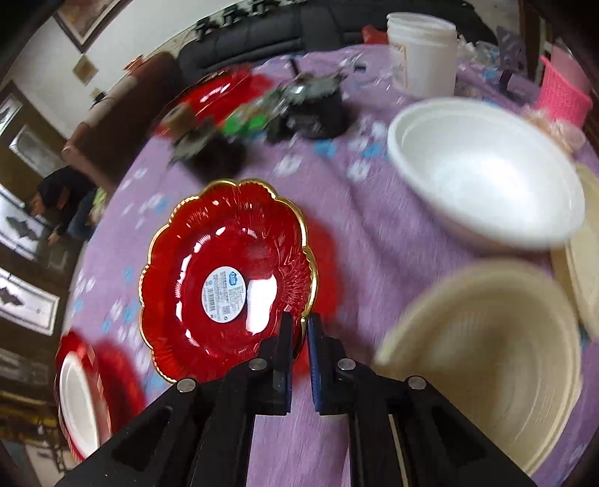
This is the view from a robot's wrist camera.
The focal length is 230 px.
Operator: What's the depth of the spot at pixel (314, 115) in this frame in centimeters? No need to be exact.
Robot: 17 centimeters
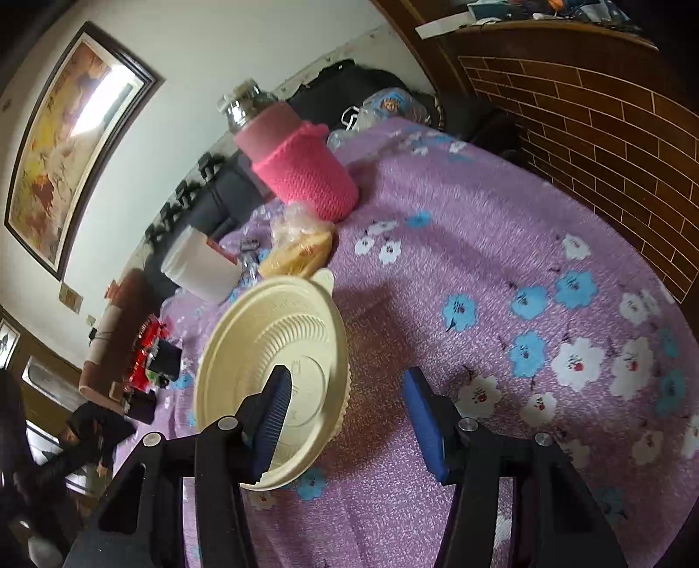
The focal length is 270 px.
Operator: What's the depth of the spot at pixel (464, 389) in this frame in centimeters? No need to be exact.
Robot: 12 centimeters
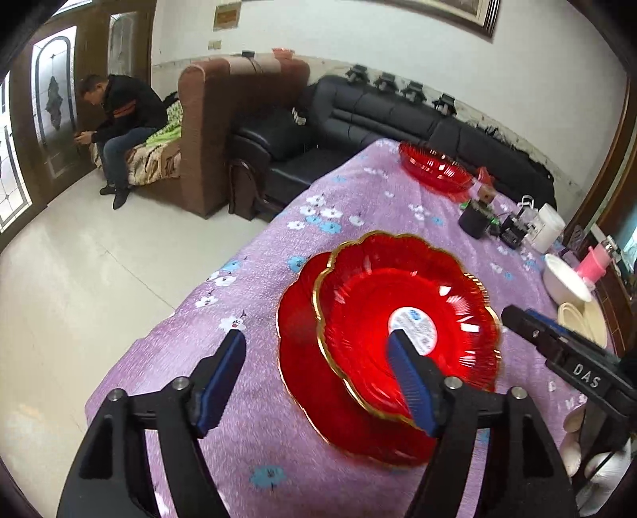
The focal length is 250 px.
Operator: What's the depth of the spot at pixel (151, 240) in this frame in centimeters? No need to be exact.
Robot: 116 centimeters
